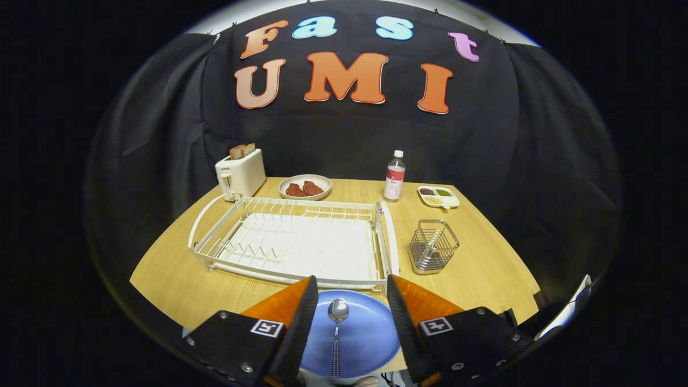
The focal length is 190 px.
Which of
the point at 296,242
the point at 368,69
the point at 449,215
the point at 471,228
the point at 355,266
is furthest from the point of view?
the point at 368,69

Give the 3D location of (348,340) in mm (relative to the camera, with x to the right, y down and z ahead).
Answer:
(5, 235, 179)

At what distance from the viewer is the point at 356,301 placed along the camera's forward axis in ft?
0.809

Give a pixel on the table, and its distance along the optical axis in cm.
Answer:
(481,263), 31.2 cm

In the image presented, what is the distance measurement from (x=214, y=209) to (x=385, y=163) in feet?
2.398

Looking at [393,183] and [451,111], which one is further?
[451,111]

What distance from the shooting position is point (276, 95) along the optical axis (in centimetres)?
69.9

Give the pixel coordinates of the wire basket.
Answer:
(433, 246)

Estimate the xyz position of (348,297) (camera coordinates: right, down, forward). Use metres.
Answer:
(0.007, 0.188, 0.250)

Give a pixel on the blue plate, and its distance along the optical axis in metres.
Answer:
(367,337), 0.184 metres

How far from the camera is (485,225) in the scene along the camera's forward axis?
478 mm

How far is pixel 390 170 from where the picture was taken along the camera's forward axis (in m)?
0.579

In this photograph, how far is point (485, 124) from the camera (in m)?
0.649

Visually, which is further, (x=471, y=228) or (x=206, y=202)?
(x=206, y=202)

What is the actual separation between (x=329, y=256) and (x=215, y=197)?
558 mm

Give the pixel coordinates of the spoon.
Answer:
(337,326)

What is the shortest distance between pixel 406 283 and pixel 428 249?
208 mm

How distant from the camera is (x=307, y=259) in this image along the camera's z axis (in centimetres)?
35.3

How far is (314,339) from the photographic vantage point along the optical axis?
0.593 ft

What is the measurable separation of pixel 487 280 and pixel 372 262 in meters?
0.269

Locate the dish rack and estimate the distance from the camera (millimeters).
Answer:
[300, 240], 411 millimeters

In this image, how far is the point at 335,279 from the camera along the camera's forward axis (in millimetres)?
251
